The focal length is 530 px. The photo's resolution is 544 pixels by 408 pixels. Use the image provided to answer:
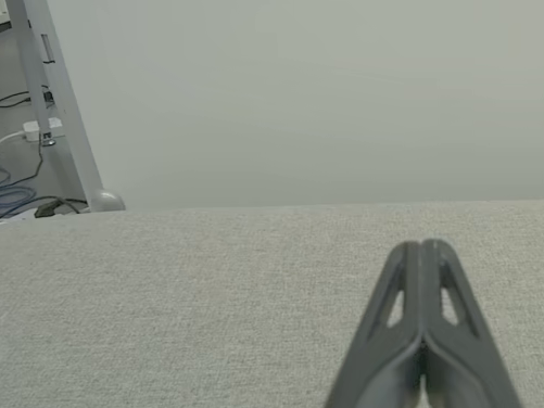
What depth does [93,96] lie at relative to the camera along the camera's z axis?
74.3cm

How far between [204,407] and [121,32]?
0.525m

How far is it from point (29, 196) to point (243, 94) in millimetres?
916

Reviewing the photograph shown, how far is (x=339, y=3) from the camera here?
0.605 meters

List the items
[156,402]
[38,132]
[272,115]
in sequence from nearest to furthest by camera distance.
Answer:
[156,402] → [272,115] → [38,132]

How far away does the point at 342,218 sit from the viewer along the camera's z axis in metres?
0.450

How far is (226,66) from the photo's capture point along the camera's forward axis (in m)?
0.678

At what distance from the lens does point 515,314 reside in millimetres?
303

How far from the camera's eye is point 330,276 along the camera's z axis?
1.202ft

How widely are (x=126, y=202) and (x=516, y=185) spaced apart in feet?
1.806

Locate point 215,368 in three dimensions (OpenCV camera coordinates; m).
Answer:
(-0.031, 0.092, 0.309)

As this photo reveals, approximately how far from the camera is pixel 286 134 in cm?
70.6

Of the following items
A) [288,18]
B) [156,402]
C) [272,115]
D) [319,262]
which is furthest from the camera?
[272,115]

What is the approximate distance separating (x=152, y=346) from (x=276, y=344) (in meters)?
0.073

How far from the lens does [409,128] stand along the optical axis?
2.164 ft

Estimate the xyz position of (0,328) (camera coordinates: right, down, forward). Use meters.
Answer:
(-0.168, 0.079, 0.376)

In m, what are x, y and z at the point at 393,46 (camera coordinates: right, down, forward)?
(0.141, -0.187, 0.613)

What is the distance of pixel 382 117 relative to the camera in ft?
2.174

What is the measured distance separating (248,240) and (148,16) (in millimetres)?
364

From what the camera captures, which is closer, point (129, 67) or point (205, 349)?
point (205, 349)

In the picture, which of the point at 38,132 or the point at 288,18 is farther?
the point at 38,132

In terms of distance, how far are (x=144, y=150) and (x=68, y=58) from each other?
14.0 cm

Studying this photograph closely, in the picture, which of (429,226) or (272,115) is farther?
(272,115)
